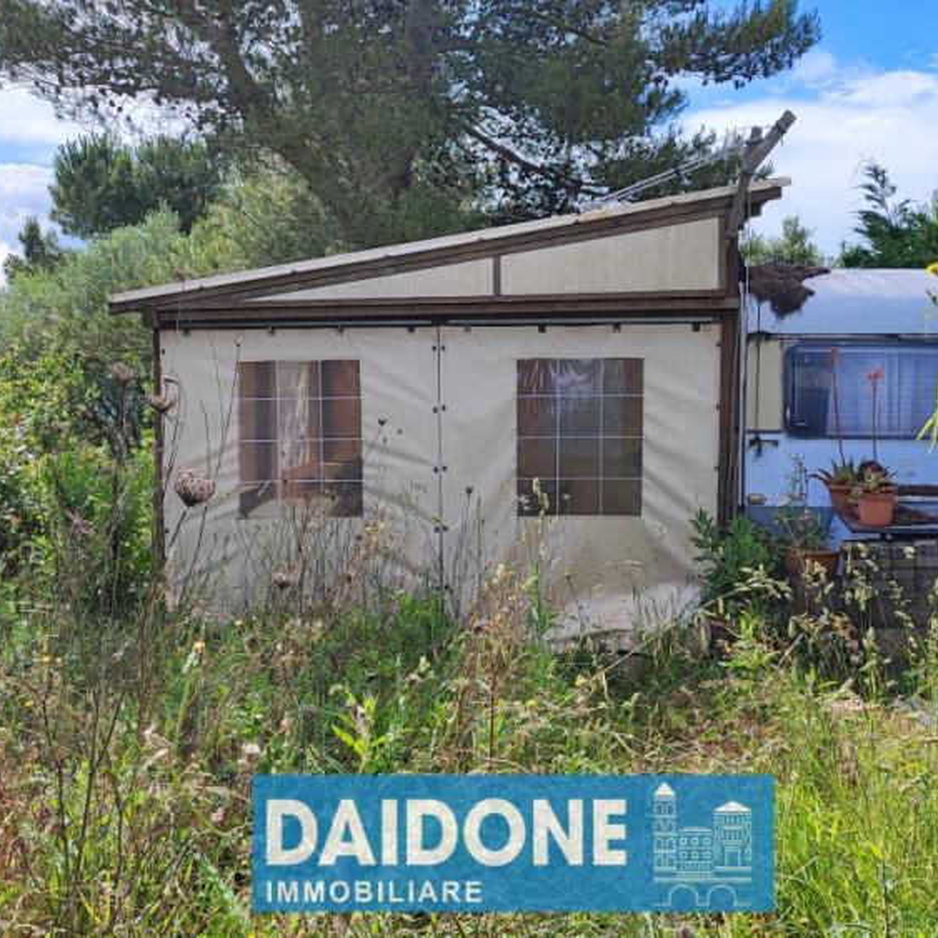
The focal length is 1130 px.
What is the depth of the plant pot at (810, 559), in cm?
700.4
